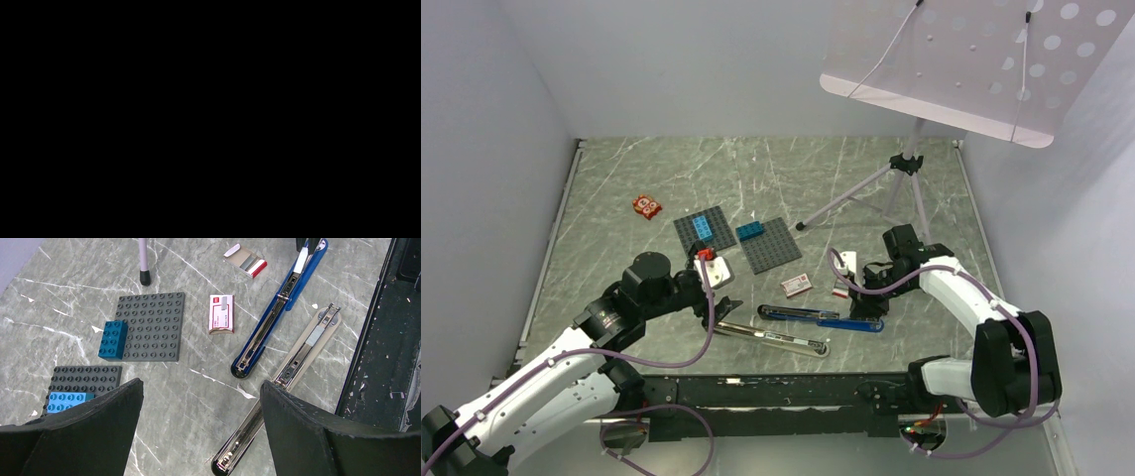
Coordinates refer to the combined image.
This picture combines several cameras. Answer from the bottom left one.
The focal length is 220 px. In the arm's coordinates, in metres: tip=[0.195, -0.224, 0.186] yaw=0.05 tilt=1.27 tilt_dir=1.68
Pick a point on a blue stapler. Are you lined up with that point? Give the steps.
Blue stapler: pixel (278, 312)
Where the gripper would land if lowered vertically: (227, 414)
Gap right in the image: about 0.081 m
Gap up in the image: about 0.144 m
Image right, in the arm's axes = (cos(yaw), sin(yaw)) = (cos(0.05), sin(0.05)) = (0.999, 0.050)
Image up, in the arm's axes = (-sin(yaw), cos(yaw)) = (-0.050, 0.999)
Move = gap right * image right + gap up * image up = 0.081 * (0.999, 0.050) + 0.144 * (-0.050, 0.999) = (0.074, 0.148) m
Target = tip + move = (0.195, -0.224) + (0.074, 0.148) = (0.269, -0.076) m
Length of the move = sqrt(0.074^2 + 0.148^2) = 0.165 m
Lined up (within 0.02 m)? 0.165 >= 0.02, so no
